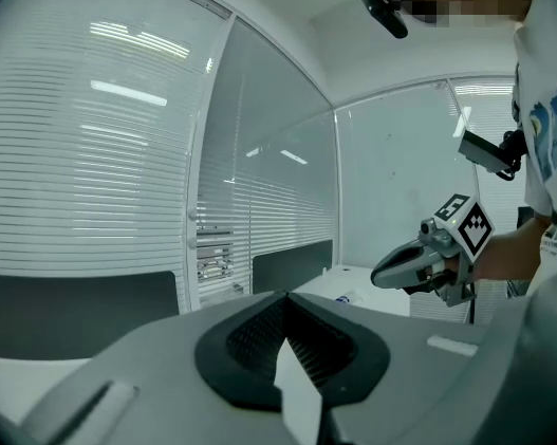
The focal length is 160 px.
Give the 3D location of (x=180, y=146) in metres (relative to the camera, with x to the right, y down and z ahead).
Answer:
(-0.326, -0.247, 0.449)

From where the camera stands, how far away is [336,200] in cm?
137.5

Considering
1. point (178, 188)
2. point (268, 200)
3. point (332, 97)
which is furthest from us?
point (332, 97)

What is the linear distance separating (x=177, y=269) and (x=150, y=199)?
225 millimetres

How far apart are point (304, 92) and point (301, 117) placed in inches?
11.62

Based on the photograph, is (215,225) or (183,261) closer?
(183,261)

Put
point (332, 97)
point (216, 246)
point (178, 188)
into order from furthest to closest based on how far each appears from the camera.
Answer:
point (332, 97) → point (216, 246) → point (178, 188)

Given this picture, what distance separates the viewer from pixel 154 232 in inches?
15.89

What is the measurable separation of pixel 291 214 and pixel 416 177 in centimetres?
103.6

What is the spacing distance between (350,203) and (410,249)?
122.3 cm

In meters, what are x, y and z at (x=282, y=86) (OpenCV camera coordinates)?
(0.020, -0.884, 0.837)

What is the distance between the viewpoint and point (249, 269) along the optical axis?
2.206 ft

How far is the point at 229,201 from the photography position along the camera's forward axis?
615mm

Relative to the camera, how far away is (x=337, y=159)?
140.6cm

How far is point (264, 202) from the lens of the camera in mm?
752

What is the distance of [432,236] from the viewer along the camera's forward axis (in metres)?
0.193

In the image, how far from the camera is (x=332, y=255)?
1269 millimetres

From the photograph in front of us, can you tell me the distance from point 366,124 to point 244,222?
4.636 feet

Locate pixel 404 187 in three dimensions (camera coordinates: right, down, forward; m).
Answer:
(0.984, -0.266, 1.031)

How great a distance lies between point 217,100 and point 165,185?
41.7cm

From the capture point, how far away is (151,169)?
39.0cm

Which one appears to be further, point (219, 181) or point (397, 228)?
point (397, 228)
